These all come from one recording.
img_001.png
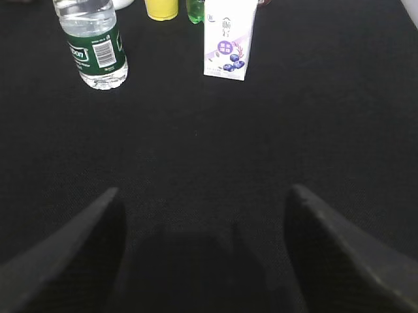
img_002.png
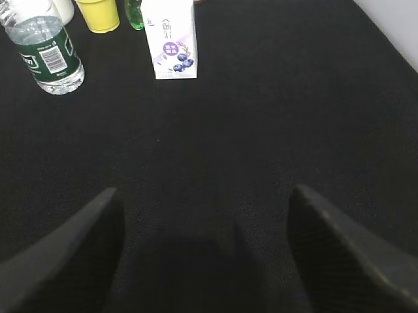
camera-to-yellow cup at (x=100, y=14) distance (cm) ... 44
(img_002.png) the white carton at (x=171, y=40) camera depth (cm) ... 35
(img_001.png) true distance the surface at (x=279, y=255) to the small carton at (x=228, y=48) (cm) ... 23
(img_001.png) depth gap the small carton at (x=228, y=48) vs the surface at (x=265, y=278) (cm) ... 11
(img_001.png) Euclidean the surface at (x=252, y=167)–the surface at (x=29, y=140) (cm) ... 23
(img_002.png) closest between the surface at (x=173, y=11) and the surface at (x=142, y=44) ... surface at (x=173, y=11)
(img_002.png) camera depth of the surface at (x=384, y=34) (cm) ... 44
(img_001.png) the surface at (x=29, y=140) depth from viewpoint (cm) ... 33
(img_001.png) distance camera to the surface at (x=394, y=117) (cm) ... 35
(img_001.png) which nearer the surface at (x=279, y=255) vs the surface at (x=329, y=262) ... surface at (x=329, y=262)
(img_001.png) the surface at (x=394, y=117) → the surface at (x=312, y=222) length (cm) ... 31
